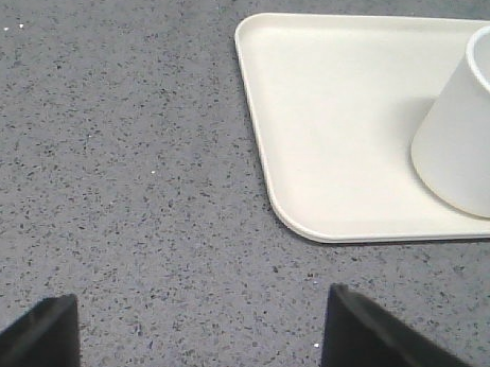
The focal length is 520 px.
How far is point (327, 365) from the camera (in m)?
0.111
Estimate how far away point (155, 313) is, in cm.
27.8
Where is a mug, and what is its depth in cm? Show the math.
Position in the image: (475, 145)
Edge pixels: (475, 33), (475, 214)
Size in pixels = 214 − 33 = 181 px
True size ≈ 11.1 cm
Distance from the camera = focal length × true size ÷ size in pixels = 520 × 11.1 ÷ 181 = 31.9 cm
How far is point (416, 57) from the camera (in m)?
0.434
